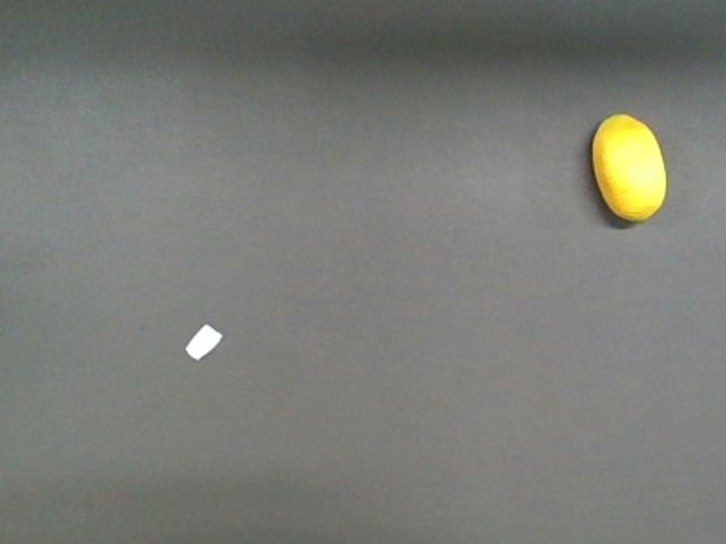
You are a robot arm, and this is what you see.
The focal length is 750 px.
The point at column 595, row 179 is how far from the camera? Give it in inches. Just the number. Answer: 21.7
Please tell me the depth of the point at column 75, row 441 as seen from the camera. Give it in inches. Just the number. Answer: 23.9
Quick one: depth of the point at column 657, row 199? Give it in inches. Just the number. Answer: 20.6
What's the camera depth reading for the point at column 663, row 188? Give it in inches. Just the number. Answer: 20.7
